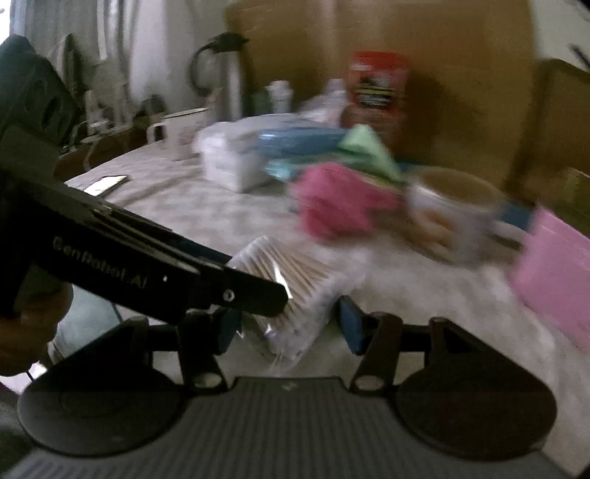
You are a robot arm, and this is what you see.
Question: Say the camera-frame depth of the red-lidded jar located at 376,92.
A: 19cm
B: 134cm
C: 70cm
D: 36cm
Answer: D

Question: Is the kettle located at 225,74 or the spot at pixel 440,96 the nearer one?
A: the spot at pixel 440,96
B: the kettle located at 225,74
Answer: A

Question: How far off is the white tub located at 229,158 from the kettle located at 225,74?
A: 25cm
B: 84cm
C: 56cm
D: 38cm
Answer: D

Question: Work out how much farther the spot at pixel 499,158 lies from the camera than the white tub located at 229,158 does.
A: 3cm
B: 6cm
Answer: B

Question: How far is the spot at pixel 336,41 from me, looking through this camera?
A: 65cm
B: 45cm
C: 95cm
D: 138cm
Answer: B

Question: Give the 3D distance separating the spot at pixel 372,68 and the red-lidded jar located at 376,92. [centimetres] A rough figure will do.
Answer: 4cm

